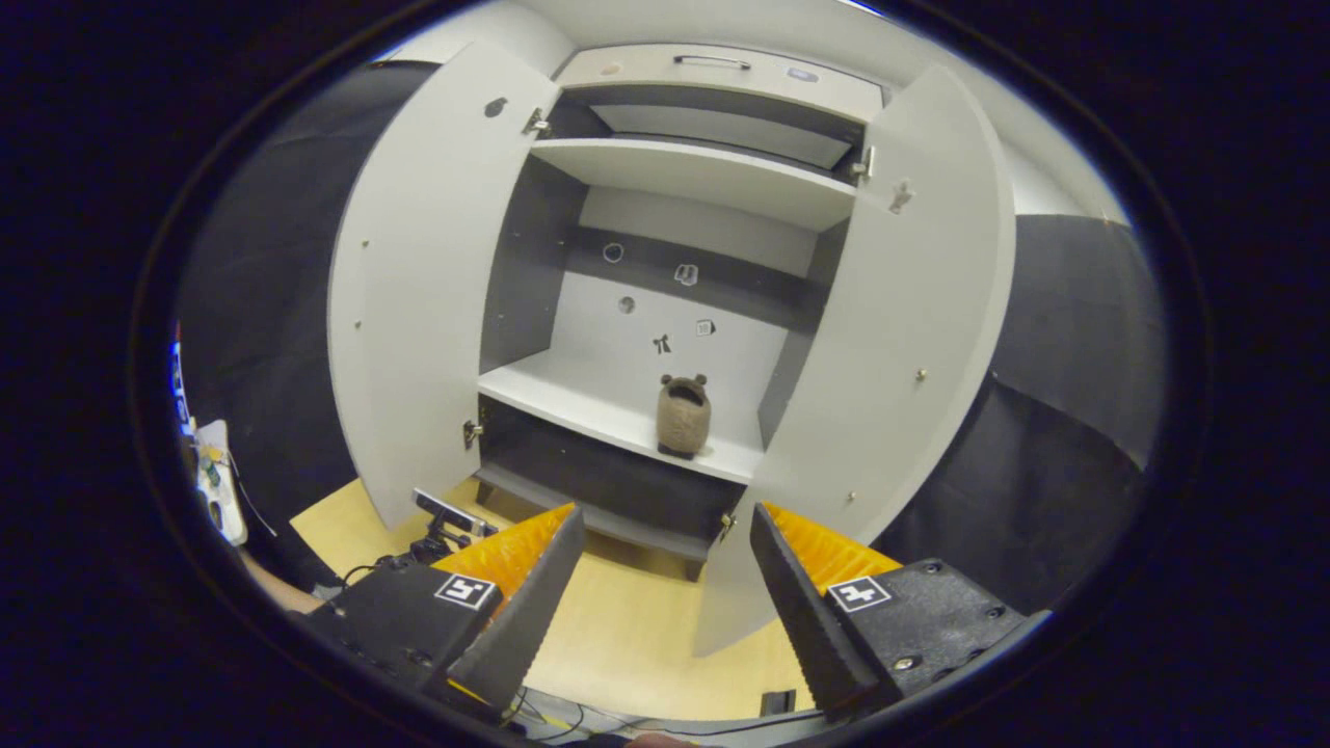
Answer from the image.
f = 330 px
Operator: Before I pick it up, is the plush toy near (681, 406) wider than 9.1cm?
Robot: nope
